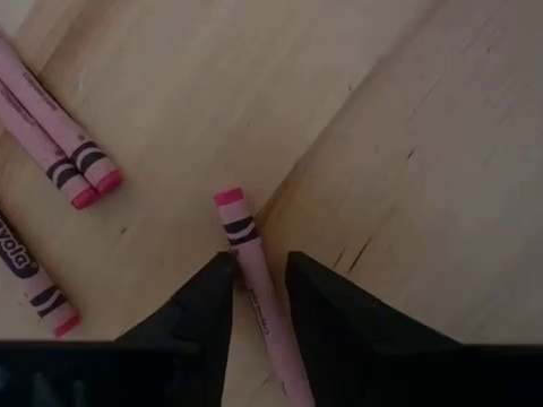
Input: To carry something from the pink-red crayon at (44,152) over to the pink crayon at (239,224), which direction in the camera image does the arm travel, right or left? Answer in JSON.
Output: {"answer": "right"}
Input: A puck slides from the pink-red crayon at (44,152) horizontally toward the right border of the image. Will it go over the image's central vertical line? Answer in JSON.
Output: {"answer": "yes"}
Input: For a loop over y counting up from 0 in top-left-origin pixel coordinates, which is reached first, the pink-red crayon at (44,152) or the pink crayon at (239,224)? Answer in JSON.
Output: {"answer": "the pink-red crayon"}
Input: Using top-left origin pixel coordinates, which of the pink-red crayon at (44,152) or the pink crayon at (239,224) has the maximum vertical coordinate? Answer in JSON.
Output: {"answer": "the pink crayon"}
